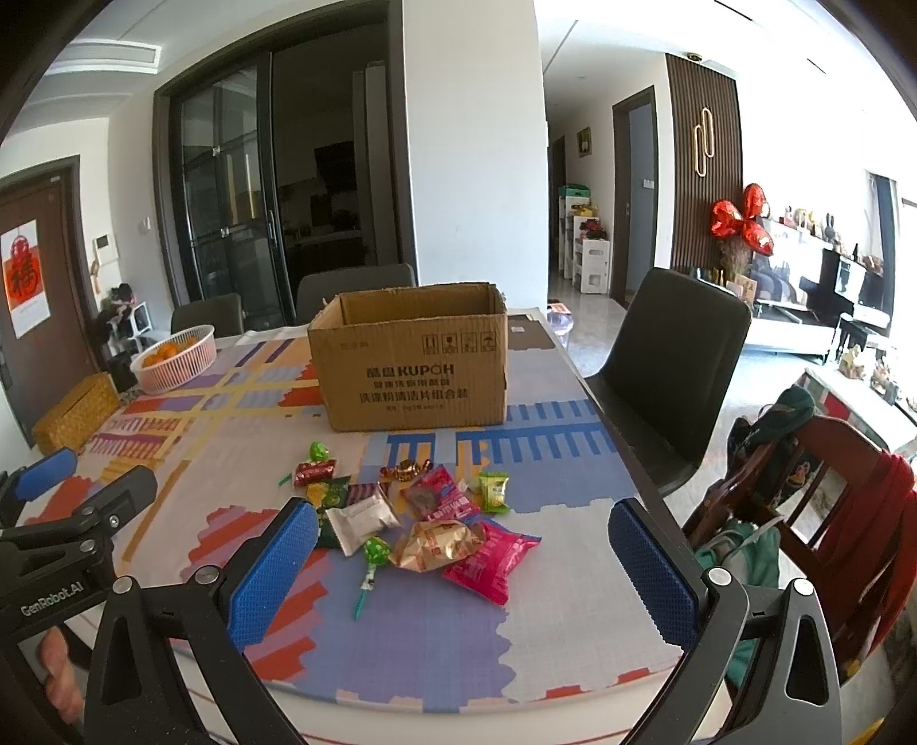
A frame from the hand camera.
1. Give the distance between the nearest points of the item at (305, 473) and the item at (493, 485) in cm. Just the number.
16
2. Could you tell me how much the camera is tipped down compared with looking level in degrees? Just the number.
27
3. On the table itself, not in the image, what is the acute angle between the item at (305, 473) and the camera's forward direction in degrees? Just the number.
77
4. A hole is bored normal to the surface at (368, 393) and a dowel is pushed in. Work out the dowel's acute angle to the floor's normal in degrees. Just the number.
86
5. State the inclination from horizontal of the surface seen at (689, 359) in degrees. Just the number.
73
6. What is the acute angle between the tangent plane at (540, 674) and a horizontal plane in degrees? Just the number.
0
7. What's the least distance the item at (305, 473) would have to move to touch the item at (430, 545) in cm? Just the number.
13
